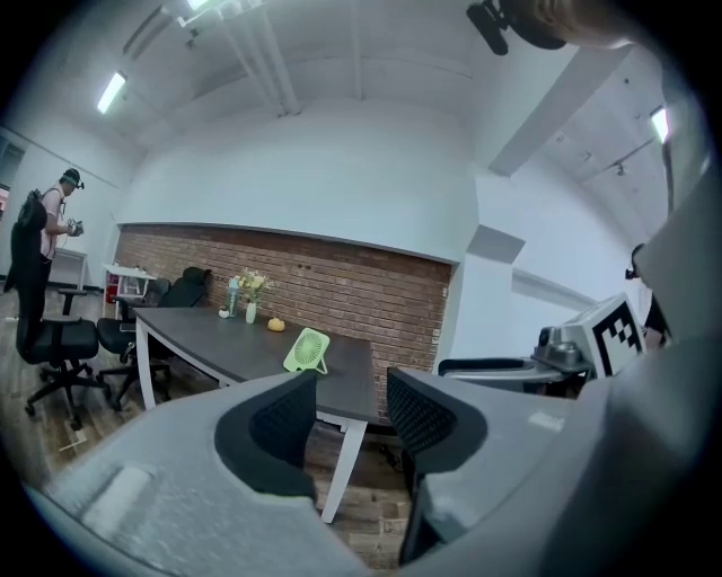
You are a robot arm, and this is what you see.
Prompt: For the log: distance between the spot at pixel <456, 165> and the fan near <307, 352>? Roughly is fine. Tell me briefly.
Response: approx 175 centimetres

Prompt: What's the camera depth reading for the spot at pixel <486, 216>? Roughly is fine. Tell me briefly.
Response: I'd estimate 91 centimetres.

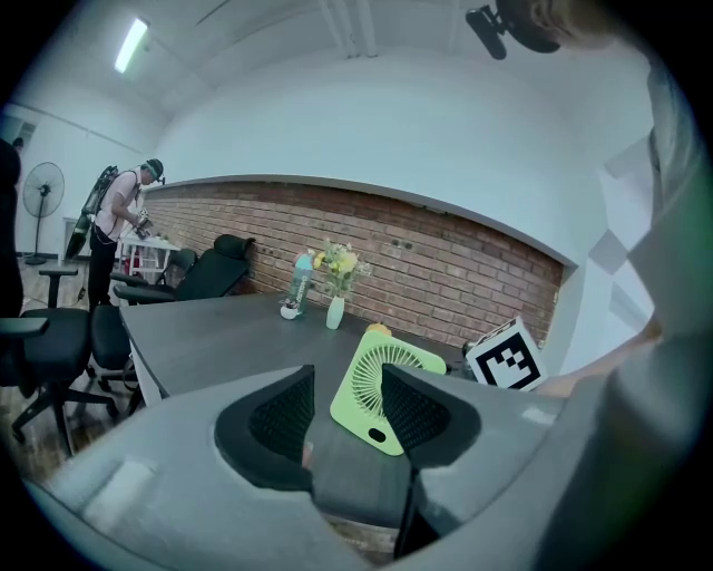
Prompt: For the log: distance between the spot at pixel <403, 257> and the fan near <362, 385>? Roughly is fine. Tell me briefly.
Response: approx 75 centimetres

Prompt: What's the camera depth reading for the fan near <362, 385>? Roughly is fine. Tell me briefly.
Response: I'd estimate 24 centimetres.

